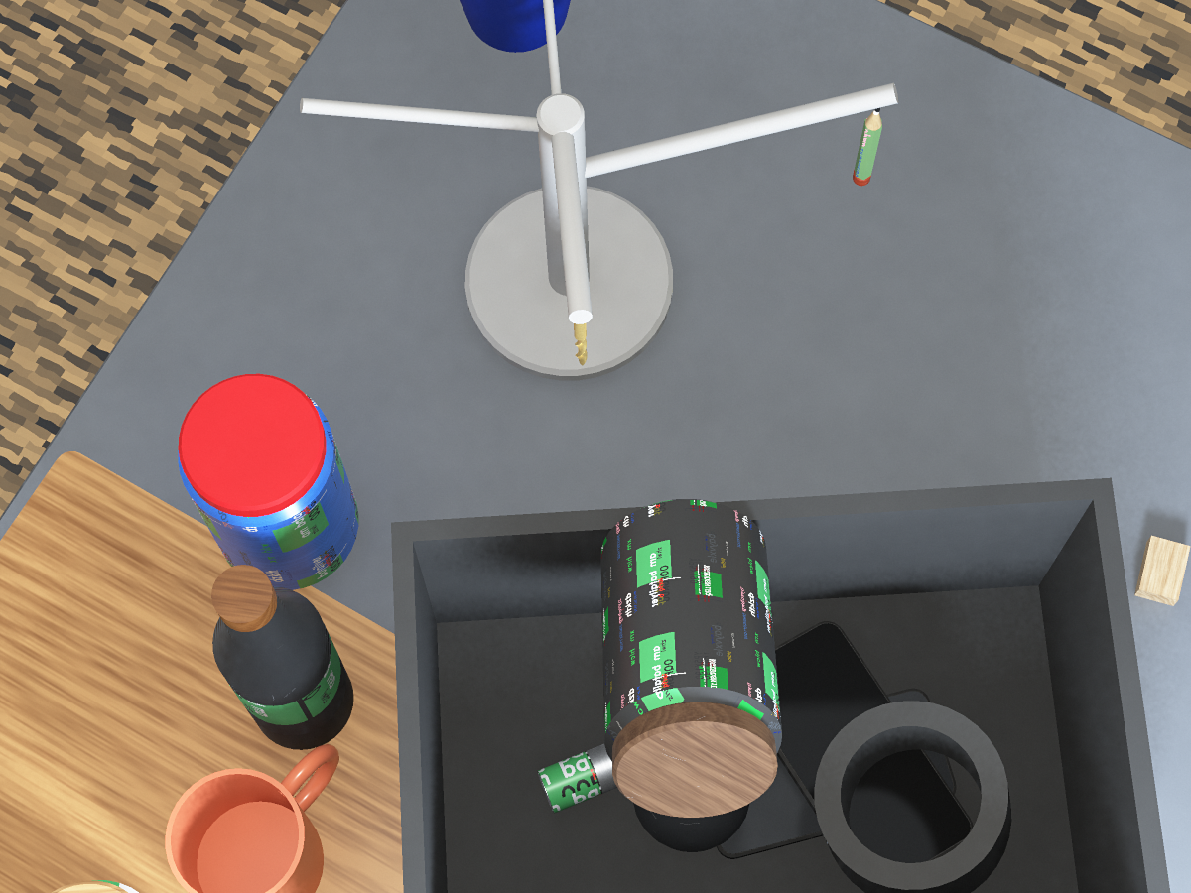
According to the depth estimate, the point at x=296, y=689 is 1.22 metres from the camera.
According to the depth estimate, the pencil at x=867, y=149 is 1.28 metres from the camera.
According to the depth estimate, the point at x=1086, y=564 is 1.24 metres from the camera.
